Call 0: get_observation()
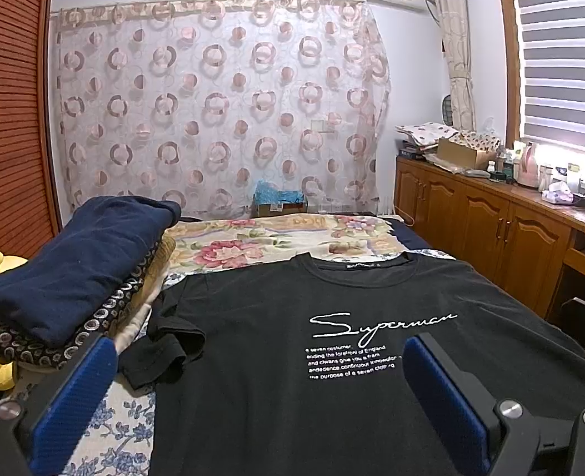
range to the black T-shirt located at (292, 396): 28 centimeters
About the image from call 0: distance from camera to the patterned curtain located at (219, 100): 203 centimeters
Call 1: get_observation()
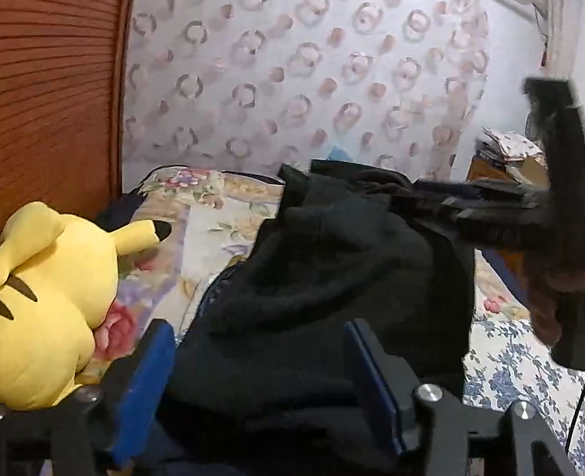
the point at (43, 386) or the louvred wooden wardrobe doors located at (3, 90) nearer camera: the point at (43, 386)
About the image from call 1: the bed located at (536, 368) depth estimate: 33 centimeters
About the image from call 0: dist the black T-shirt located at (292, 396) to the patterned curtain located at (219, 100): 208 centimeters
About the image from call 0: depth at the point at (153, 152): 203 centimeters
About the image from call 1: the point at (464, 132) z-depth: 204 centimeters
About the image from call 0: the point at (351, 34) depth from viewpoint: 202 centimeters
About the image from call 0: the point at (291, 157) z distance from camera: 225 centimeters
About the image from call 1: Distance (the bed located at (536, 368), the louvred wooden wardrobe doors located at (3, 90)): 89 centimeters
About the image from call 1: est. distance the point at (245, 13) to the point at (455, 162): 167 centimeters
